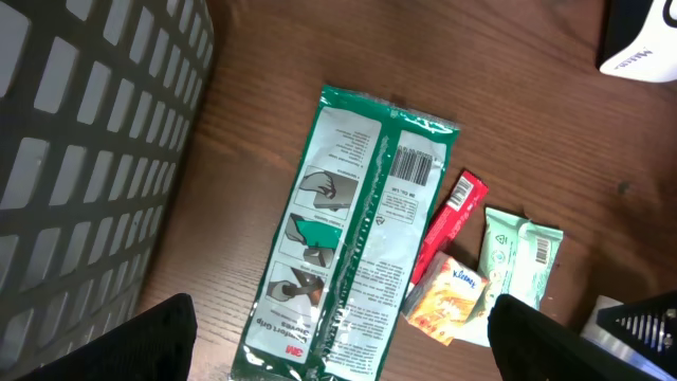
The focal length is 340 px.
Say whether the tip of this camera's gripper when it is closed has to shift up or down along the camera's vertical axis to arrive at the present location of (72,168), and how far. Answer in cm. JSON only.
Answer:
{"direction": "up", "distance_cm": 4.3}

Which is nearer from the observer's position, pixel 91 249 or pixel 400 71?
pixel 91 249

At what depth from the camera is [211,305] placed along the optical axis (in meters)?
0.331

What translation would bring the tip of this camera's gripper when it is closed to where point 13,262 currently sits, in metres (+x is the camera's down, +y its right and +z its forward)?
(-0.007, -0.121, 0.031)

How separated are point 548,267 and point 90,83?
15.15 inches

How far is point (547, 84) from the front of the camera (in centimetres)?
36.1

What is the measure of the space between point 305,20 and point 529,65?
238mm

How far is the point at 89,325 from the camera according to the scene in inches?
8.23

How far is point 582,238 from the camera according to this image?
36.3cm

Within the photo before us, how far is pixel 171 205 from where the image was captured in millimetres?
328

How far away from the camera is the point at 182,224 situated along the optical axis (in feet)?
1.078

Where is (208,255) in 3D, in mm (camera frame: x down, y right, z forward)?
(62, -128, 331)

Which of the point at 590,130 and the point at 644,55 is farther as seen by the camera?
the point at 590,130

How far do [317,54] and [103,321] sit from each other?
28.5cm

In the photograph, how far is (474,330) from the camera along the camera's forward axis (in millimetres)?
330

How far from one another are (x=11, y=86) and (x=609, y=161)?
18.48 inches

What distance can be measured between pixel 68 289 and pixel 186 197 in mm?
165

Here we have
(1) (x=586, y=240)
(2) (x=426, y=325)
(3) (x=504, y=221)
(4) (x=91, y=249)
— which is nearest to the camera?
(4) (x=91, y=249)

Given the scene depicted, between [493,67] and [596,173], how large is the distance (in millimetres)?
159

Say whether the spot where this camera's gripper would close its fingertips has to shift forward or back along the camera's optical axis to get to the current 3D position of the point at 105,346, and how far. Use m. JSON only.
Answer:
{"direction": "back", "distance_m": 0.031}

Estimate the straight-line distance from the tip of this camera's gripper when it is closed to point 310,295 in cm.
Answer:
23.4

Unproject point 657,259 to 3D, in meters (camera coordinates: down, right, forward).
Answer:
(0.075, 0.343, 0.370)

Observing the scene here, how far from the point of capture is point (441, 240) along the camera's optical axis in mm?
339

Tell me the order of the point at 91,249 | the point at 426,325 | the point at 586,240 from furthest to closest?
1. the point at 586,240
2. the point at 426,325
3. the point at 91,249

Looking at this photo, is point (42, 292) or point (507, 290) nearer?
point (42, 292)

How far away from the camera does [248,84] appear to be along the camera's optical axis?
0.335 meters

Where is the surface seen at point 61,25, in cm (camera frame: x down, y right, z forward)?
(-5.6, -9.4, 11.5)
